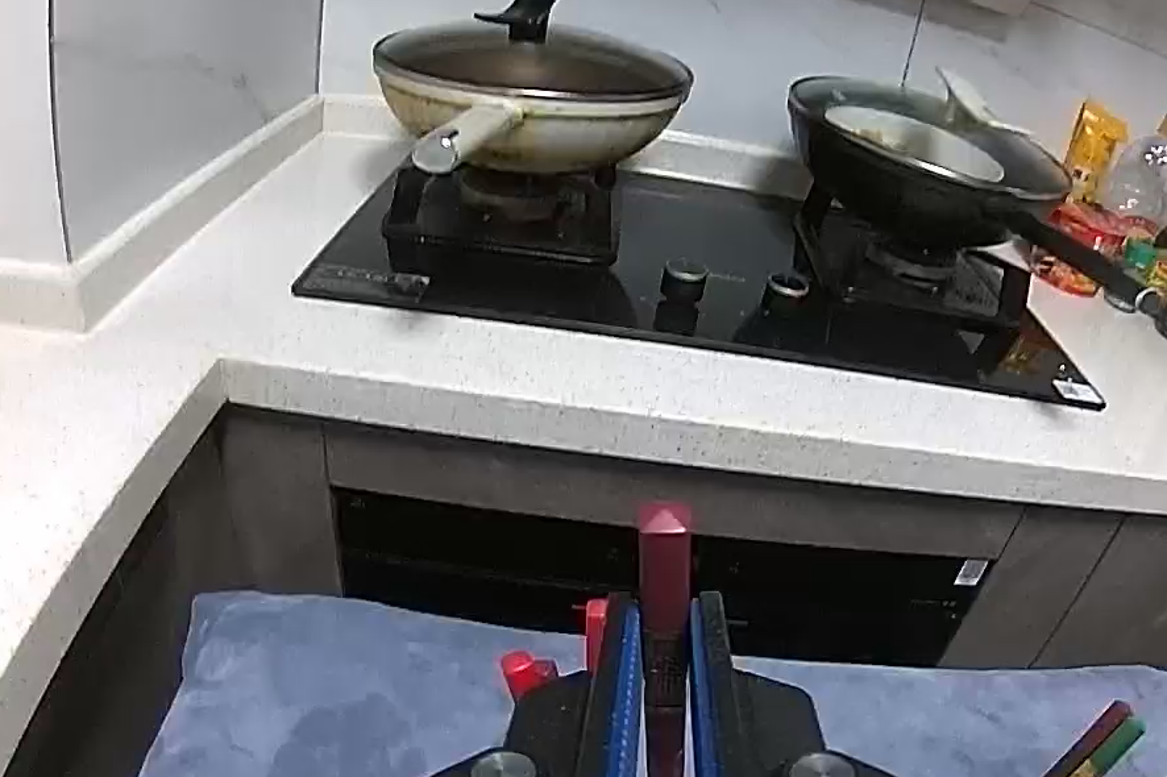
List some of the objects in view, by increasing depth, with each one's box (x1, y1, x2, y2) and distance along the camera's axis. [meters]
1. black frying pan: [788, 76, 1162, 315], 0.706 m
2. black gas stove: [292, 165, 1104, 410], 0.800 m

